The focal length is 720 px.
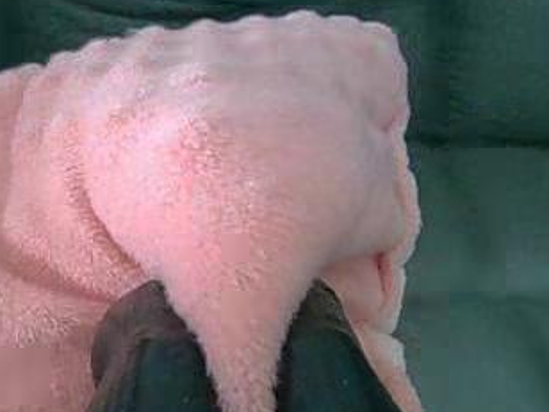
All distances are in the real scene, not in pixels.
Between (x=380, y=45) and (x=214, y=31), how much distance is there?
0.123 feet

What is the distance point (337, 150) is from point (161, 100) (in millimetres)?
27

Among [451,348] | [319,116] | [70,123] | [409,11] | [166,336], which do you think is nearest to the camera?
[166,336]

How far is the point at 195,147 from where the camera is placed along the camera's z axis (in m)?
0.09

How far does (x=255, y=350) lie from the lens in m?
0.07

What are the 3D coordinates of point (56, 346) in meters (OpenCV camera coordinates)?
(-0.032, 0.020, 0.101)

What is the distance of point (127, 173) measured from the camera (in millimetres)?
96

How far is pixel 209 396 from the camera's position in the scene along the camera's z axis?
66 millimetres

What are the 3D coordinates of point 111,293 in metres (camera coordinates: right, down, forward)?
(-0.024, 0.013, 0.103)

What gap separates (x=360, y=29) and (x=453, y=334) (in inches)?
17.82

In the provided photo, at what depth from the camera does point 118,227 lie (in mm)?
96

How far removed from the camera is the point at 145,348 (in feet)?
0.22

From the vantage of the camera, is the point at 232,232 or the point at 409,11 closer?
the point at 232,232

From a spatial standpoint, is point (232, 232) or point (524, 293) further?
point (524, 293)

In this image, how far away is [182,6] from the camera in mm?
807

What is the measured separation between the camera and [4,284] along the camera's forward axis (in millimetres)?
108

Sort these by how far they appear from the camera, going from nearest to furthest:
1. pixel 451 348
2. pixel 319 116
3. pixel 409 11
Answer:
pixel 319 116 < pixel 451 348 < pixel 409 11

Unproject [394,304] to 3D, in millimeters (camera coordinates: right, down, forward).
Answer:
(20, 17, 125)

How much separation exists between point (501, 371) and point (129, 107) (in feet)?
1.65

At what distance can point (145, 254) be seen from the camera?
3.46 inches

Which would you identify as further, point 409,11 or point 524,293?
point 409,11

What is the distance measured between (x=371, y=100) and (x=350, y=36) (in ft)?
0.10

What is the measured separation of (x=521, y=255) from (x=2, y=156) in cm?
60.4
